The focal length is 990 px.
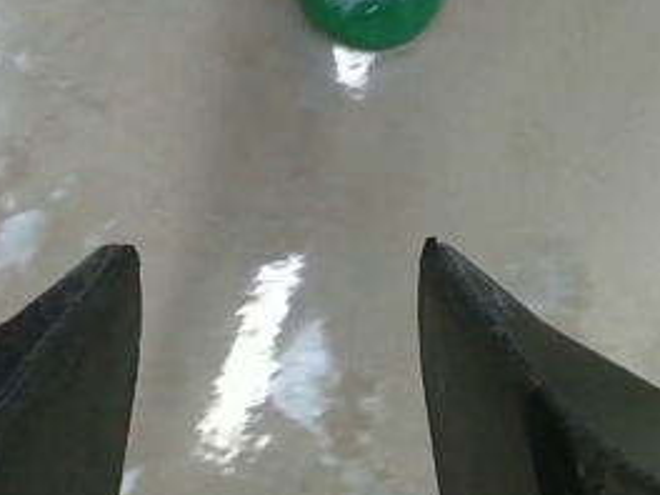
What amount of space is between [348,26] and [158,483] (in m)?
0.111

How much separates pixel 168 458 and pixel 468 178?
9.1 cm

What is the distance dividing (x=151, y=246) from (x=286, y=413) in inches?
1.93

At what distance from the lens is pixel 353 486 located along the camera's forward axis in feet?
0.761

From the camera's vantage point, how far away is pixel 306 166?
20.8 cm

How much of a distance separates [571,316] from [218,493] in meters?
0.089

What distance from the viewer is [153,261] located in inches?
8.28

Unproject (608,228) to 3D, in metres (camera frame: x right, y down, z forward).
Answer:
(0.061, -0.005, 0.221)

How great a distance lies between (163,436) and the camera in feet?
0.730

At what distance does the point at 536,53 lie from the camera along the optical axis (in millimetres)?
207

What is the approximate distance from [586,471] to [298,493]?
6.56 inches

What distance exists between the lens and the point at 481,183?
0.214 metres

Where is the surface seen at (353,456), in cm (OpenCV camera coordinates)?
(0.5, 4.7, 23.0)

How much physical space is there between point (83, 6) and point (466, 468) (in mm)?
126

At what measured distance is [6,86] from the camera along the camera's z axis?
0.642 ft

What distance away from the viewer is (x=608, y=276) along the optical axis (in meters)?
0.225

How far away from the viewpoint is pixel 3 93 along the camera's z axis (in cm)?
19.6

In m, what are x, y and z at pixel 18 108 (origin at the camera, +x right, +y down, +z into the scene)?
(-0.064, -0.028, 0.197)
